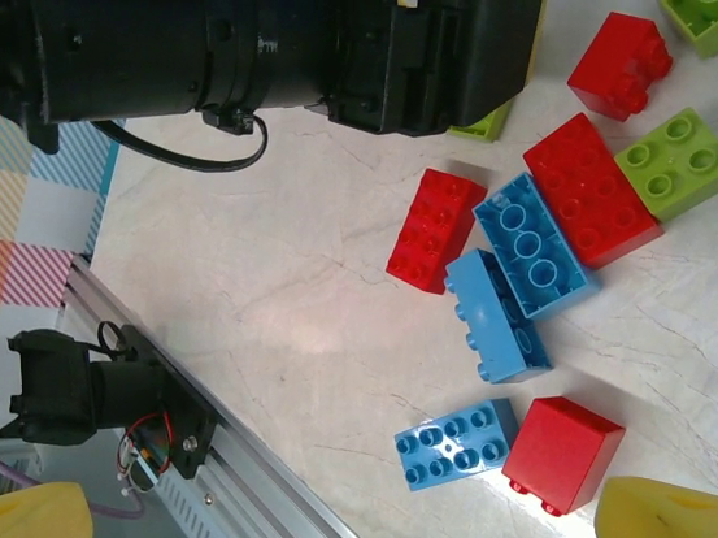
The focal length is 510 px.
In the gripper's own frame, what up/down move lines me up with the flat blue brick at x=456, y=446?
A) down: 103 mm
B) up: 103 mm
A) down: 103 mm
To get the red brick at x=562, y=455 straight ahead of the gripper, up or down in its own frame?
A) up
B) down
B) down
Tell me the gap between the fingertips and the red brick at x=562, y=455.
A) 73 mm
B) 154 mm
B) 154 mm
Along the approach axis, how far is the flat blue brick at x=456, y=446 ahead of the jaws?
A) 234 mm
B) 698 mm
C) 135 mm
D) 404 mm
C) 135 mm
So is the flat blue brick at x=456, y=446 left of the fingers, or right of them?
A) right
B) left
A) right
